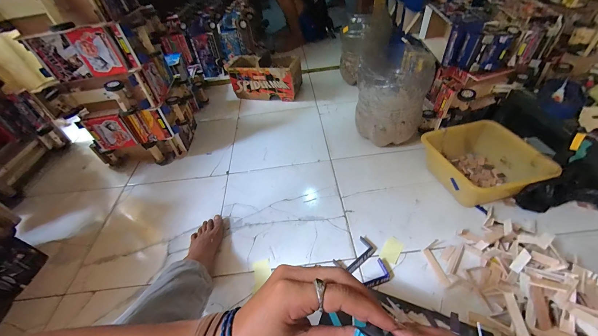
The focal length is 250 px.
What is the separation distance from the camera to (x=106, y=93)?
78.8 cm

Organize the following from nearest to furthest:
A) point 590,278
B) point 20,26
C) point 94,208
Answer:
1. point 590,278
2. point 20,26
3. point 94,208

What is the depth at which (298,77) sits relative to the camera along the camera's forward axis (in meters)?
1.233

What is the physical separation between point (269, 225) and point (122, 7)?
2.655ft

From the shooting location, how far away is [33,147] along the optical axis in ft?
3.236

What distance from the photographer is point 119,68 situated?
74.1 centimetres

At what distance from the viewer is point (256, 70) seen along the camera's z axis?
1206mm

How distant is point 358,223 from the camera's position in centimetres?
74.4

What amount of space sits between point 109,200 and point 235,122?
0.591 meters

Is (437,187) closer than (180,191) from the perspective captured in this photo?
Yes

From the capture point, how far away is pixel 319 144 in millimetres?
1022

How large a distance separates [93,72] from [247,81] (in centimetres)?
64.3

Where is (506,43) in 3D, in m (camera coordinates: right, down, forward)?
(0.602, -0.361, 0.728)

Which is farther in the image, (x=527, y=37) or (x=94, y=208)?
(x=94, y=208)

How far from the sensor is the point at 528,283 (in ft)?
1.534

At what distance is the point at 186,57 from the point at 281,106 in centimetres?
71.8

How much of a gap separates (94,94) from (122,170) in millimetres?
345

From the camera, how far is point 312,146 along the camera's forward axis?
3.355 feet

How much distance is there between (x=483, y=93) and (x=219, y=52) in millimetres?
1302

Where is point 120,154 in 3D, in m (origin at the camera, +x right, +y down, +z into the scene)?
(-0.690, -0.051, 0.969)

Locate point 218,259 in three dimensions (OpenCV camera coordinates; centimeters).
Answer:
(-22.5, 25.5, 70.1)

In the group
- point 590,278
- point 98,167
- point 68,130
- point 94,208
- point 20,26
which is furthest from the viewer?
point 68,130

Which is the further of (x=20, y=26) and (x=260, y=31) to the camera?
(x=260, y=31)
